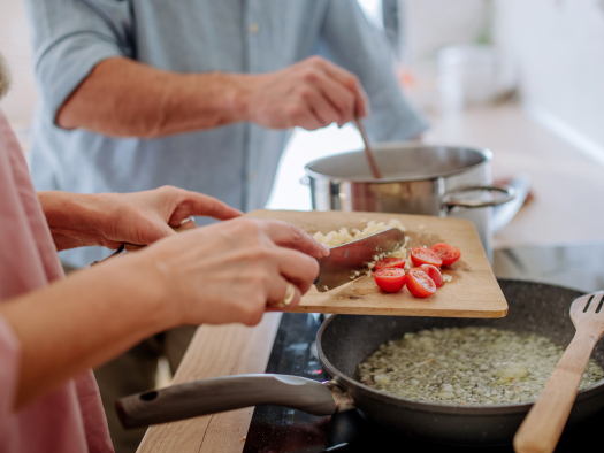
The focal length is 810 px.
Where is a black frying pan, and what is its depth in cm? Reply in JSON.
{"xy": [394, 409], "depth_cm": 70.6}
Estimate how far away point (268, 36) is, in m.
1.282
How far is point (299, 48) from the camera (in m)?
1.383
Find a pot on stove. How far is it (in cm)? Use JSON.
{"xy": [415, 184], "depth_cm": 93.0}
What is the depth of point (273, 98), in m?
1.075
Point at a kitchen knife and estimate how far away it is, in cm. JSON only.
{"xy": [354, 258], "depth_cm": 81.2}
